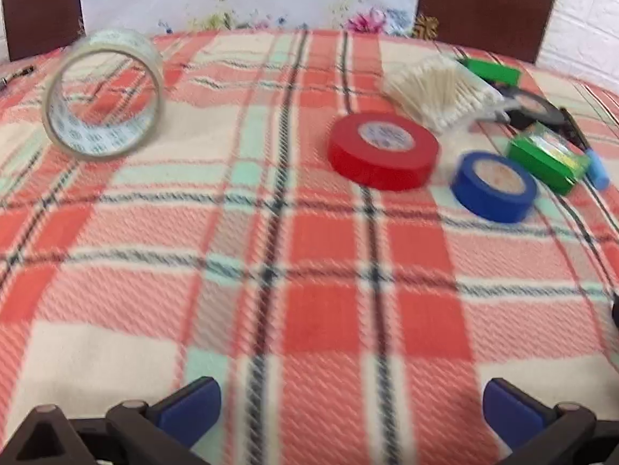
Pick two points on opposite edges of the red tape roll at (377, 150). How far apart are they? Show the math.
Physical span: about 6.7 cm
Opposite edges: (330, 136), (435, 165)
Span in the image = sqrt((435 - 330)^2 + (165 - 136)^2) = 109 px
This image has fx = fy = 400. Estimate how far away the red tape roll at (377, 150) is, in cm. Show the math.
Depth = focal length * physical span / span in the image = 400 * 6.7 / 109 = 24.6 cm
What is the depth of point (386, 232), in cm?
21.3
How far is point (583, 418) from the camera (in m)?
0.079
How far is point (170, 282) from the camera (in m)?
0.173
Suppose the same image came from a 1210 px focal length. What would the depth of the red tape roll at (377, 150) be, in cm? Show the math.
Depth = focal length * physical span / span in the image = 1210 * 6.7 / 109 = 74.4 cm
